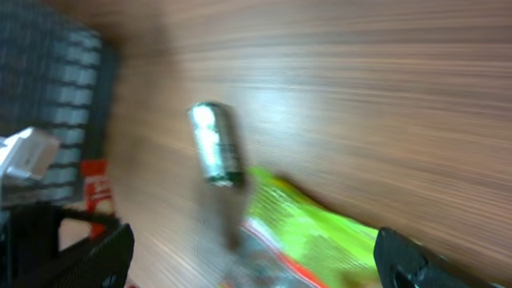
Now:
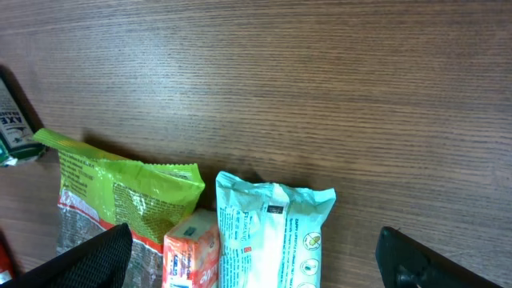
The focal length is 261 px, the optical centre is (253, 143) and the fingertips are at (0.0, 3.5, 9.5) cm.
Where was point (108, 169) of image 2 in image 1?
[308, 215]
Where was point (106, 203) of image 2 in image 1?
[295, 242]
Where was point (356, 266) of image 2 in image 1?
out of view
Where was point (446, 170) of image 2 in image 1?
out of view
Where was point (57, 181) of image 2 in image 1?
[243, 206]
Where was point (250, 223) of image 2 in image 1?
out of view
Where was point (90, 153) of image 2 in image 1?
[292, 195]
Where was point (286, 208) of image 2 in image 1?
out of view
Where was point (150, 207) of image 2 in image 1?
[343, 262]
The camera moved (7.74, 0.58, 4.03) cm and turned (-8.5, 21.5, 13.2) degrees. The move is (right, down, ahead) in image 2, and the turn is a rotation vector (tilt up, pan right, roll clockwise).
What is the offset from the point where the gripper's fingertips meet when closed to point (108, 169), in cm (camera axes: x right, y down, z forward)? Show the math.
In image 1: (308, 215)
Lens distortion: small
Without the rotation = (308, 215) rotated by (8.5, -21.5, -13.2) degrees = (219, 171)
Disparity in x = 219 - 108 = 111 px
Pixels from centre = 219 - 253 = -34 px
Depth = (focal length * move right - pixels from centre * move ahead) / disparity = (261 * 7.74 - (-34) * 4.03) / 111 = (2020.14 - (-137.02)) / 111 = 2157.16 / 111 = 19.4 cm
Right of the camera ~ -10.9 cm
Down from the camera ~ 2.0 cm
Offset = (right, down, depth) - fingertips = (-10.9, 2.0, 19.4) - (0.0, 3.5, 9.5) = (-10.9, -1.5, 9.9) cm
Between the fingers? no
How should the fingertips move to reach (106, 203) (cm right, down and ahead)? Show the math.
In image 1: (295, 242)
Lens distortion: small
Without the rotation = (295, 242) rotated by (8.5, -21.5, -13.2) degrees = (213, 199)
Disparity in x = 213 - 106 = 107 px
Pixels from centre = 213 - 253 = -40 px
Depth = (focal length * move right - pixels from centre * move ahead) / disparity = (261 * 7.74 - (-40) * 4.03) / 107 = (2020.14 - (-161.2)) / 107 = 2181.34 / 107 = 20.4 cm
Right of the camera ~ -11.6 cm
Down from the camera ~ 4.8 cm
Offset = (right, down, depth) - fingertips = (-11.6, 4.8, 20.4) - (0.0, 3.5, 9.5) = (-11.6, 1.3, 10.9) cm
Between the fingers? no
